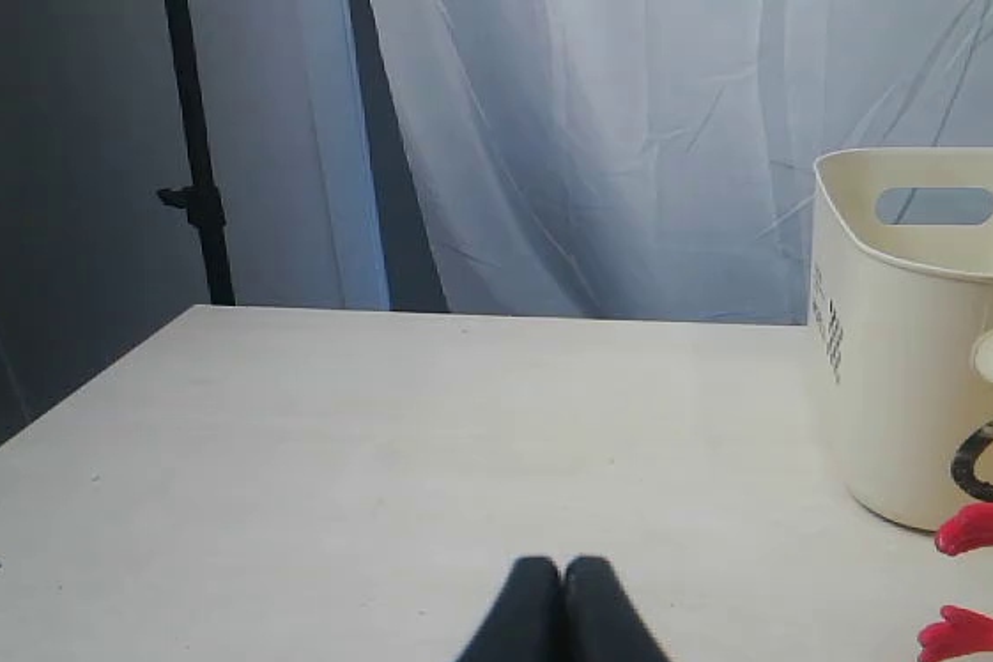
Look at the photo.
Give the straight-line distance between the yellow rubber chicken at column 969, row 632 and the tool tip. Roughly is fine. Spell it out. -> Twenty-seven centimetres.
